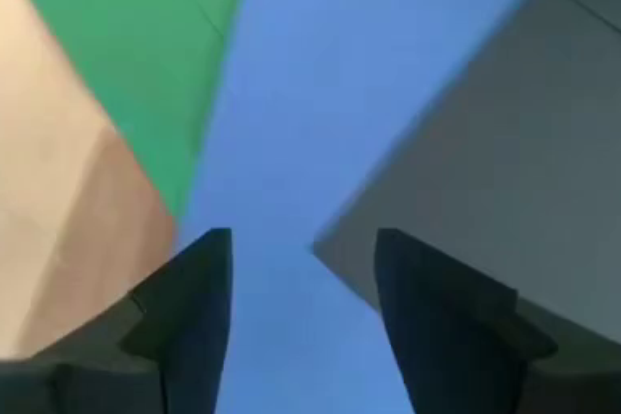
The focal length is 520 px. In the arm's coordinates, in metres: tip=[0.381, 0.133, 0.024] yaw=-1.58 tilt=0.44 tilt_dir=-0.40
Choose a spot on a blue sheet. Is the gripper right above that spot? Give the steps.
Blue sheet: pixel (341, 123)
Where the gripper would land: (276, 246)
Error right in the picture ≈ 0.019 m
Error up in the picture ≈ 0.034 m
Picture right, in the arm's axes = (cos(yaw), sin(yaw)) = (cos(-1.58), sin(-1.58)) = (-0.009, -1.000)
Picture up, in the arm's axes = (-sin(yaw), cos(yaw)) = (1.000, -0.009)
Move = error right × picture right + error up × picture up = 0.019 × (-0.009, -1.000) + 0.034 × (1.000, -0.009) = (0.034, -0.019) m
Goal = tip + move = (0.381, 0.133) + (0.034, -0.019) = (0.415, 0.114) m
Distance to move = √(0.034² + (-0.019)²) = 0.039 m
Lined up (within 0.02 m)? 0.039 ≥ 0.02, so no
